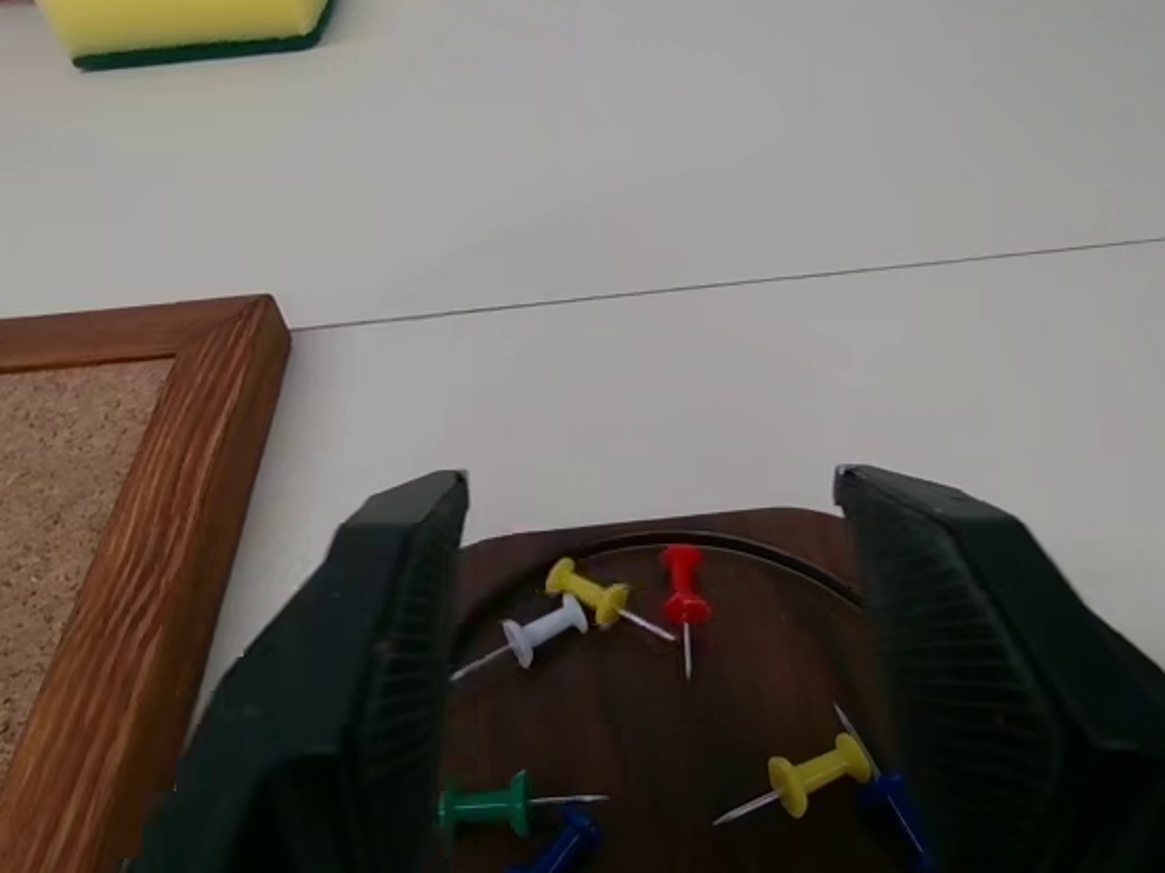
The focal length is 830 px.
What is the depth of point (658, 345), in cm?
20.0
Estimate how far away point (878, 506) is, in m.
0.091
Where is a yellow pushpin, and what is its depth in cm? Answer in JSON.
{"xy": [792, 779], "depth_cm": 11.7}
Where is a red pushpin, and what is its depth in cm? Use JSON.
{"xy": [685, 609], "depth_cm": 14.0}
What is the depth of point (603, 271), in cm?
22.1
